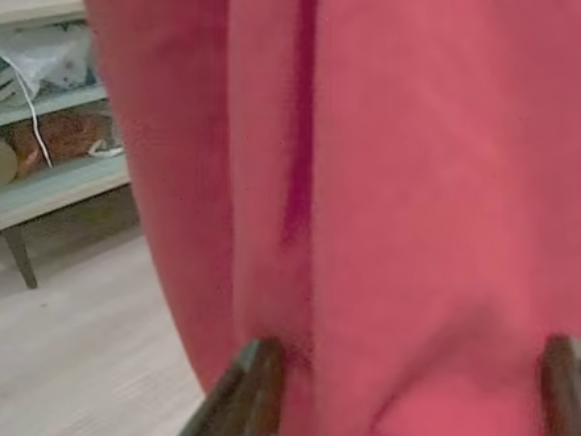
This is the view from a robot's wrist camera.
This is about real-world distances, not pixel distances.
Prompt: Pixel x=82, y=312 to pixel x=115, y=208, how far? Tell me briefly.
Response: It's about 0.51 metres.

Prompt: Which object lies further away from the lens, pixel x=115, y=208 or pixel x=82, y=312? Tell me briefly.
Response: Pixel x=115, y=208, it's more distant.

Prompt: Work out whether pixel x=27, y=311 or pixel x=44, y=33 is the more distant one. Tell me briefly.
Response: I'd go with pixel x=44, y=33.

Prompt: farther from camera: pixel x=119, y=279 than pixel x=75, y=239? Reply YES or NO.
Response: NO

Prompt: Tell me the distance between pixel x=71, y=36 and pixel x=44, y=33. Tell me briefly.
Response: Just about 0.05 metres.

